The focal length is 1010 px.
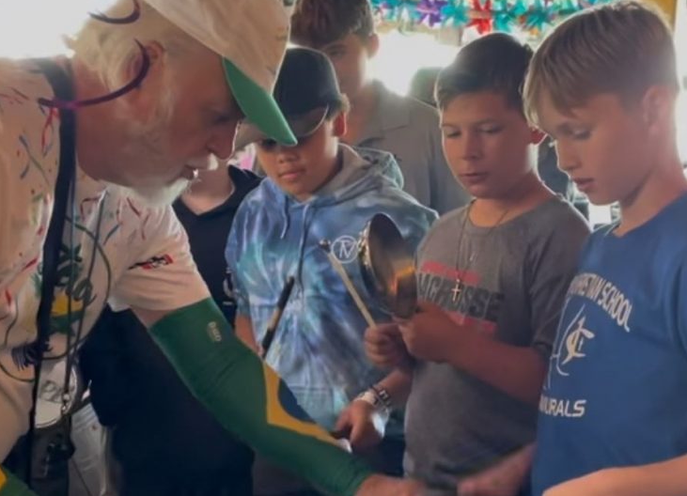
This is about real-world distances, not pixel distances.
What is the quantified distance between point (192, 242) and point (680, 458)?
128 cm

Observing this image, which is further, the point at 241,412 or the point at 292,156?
the point at 292,156

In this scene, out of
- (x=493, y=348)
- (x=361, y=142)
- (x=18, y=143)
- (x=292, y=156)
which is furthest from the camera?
(x=361, y=142)

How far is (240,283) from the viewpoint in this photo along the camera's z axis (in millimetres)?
1939

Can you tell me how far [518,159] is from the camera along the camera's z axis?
4.96ft

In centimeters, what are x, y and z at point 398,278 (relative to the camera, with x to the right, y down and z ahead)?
(8, 4, 145)

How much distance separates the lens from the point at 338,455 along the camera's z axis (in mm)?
1379

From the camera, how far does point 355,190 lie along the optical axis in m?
1.81

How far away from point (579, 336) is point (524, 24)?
24.4ft

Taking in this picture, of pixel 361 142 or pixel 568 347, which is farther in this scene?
pixel 361 142

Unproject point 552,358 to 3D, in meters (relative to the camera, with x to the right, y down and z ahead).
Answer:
(0.26, 0.14, 1.27)

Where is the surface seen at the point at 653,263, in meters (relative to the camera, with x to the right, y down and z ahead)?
(0.34, 0.02, 1.11)

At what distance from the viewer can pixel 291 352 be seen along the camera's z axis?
180cm

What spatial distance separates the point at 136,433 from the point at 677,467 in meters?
1.20

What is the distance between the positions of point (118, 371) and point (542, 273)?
890 mm

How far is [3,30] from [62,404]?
243 centimetres

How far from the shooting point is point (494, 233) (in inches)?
58.6

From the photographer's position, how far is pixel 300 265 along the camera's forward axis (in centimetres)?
181

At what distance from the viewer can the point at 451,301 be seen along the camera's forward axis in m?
1.52

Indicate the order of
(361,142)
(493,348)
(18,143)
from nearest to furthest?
(18,143) < (493,348) < (361,142)

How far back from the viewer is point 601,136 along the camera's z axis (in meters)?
1.19

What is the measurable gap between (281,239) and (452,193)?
1.84 feet

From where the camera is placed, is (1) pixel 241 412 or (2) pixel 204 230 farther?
(2) pixel 204 230
